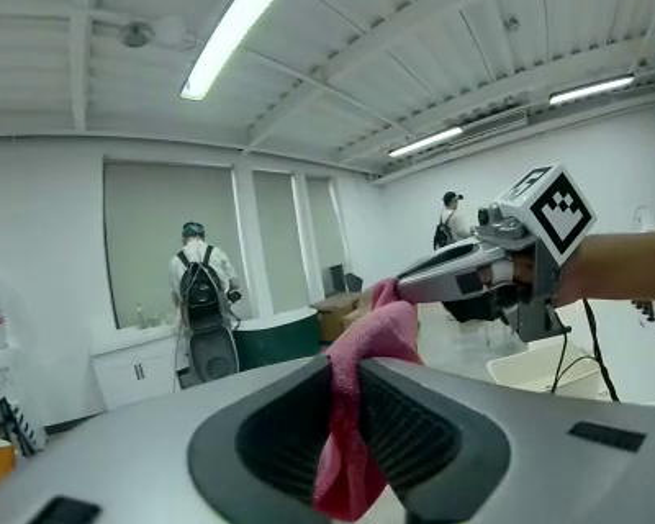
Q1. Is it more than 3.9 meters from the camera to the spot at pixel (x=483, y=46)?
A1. No.

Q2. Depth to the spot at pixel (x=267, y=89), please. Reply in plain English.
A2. Estimated at 2.20 meters.

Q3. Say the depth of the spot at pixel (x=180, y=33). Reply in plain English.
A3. Looks like 1.02 meters.

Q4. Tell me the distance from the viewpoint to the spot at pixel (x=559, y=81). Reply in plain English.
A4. Estimated at 2.00 meters.

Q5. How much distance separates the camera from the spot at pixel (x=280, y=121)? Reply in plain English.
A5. Depth: 2.53 meters.

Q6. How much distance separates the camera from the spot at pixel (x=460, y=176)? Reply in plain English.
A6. Approximately 4.29 meters.

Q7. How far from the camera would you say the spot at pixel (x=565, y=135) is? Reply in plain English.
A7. Its depth is about 2.80 meters.

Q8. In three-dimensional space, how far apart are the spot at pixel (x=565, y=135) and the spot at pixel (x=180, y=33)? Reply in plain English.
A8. About 5.39 meters, straight-line.

